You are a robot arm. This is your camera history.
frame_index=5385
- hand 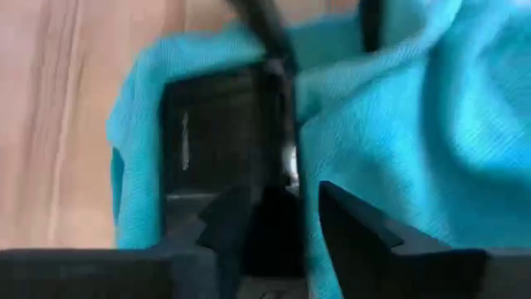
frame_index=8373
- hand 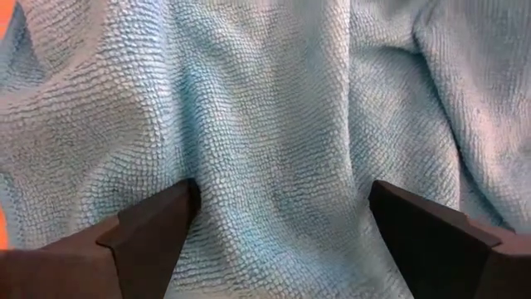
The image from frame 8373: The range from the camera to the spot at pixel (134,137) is 9.4 centimeters.
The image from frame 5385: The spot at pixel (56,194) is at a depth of 18.0 centimeters.
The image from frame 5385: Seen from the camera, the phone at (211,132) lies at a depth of 12.9 centimeters.
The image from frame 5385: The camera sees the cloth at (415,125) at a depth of 11.7 centimeters.
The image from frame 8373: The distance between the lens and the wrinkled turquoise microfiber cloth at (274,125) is 11.2 centimeters.
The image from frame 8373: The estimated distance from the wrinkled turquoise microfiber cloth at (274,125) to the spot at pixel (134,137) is 5.2 centimeters.
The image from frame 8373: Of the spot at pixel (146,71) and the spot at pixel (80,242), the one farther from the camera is the spot at pixel (146,71).
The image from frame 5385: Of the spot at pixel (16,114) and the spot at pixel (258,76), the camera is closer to the spot at pixel (258,76).
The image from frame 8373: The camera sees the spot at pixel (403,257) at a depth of 8.8 centimeters.
